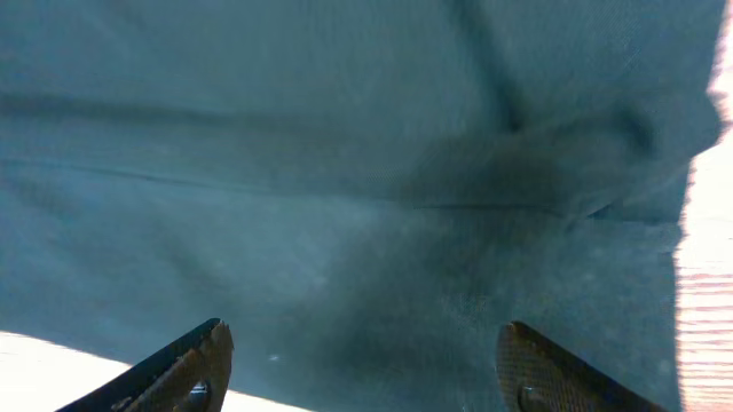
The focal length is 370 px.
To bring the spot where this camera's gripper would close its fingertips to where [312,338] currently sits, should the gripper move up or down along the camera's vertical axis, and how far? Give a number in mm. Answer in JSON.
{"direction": "down", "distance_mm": 30}

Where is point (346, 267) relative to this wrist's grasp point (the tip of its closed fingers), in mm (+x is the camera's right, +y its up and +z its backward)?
(-8, 6, -78)

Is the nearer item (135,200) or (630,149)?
(630,149)

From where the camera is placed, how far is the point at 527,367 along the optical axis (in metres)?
0.079

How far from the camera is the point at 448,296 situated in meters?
0.163

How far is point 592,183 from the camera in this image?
0.145 m

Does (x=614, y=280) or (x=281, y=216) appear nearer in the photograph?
(x=614, y=280)

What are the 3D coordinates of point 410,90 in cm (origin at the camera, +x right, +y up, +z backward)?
(2.0, 4.8, -15.8)

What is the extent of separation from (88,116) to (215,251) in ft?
0.336

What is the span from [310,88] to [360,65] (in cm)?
2.5

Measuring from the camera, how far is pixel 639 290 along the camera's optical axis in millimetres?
145

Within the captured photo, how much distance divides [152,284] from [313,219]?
100 millimetres

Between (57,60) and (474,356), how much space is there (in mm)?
261

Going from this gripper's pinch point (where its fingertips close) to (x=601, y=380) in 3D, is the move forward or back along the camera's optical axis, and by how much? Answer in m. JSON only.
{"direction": "back", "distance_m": 0.032}

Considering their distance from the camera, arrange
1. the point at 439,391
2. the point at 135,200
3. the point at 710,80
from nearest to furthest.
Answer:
the point at 710,80
the point at 439,391
the point at 135,200

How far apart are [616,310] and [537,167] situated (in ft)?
0.215

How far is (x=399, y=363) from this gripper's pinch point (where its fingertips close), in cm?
8.7

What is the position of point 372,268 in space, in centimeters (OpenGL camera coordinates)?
(0.4, -2.9, -17.0)

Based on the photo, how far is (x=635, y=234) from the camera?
144mm

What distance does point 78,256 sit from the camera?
20.9 cm

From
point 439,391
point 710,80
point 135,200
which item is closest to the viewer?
point 710,80

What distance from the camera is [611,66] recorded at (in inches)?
5.51

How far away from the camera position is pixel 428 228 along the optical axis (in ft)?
0.531

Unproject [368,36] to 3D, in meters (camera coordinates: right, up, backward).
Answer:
(0.002, 0.073, -0.160)

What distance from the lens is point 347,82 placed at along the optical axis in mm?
164
